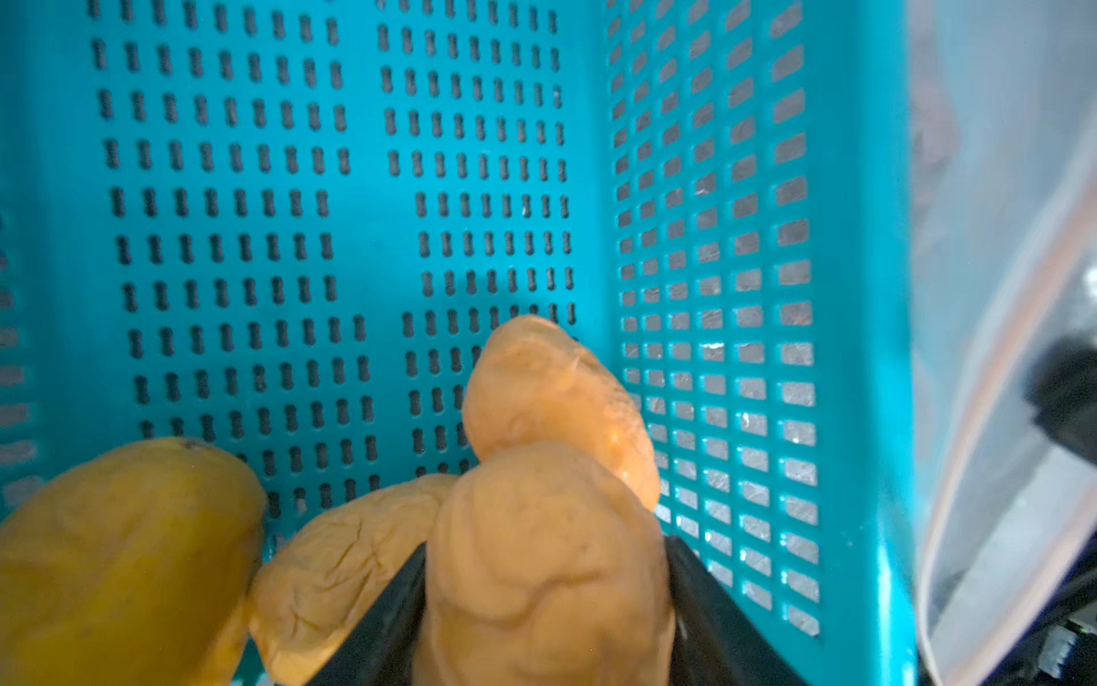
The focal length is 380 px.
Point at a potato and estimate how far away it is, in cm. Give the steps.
Position in the image: (543, 391)
Edges: (470, 377), (645, 428)
Size in pixels = sqrt((645 - 470)^2 + (428 - 377)^2) = 182 px
Physical size ≈ 6.3 cm
Distance = focal length * physical size / size in pixels = 380 * 6.3 / 182 = 13.2 cm
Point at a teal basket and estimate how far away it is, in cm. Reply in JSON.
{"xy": [299, 189], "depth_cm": 14.5}
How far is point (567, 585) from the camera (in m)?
0.069
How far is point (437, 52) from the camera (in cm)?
15.7
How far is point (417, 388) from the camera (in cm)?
16.0
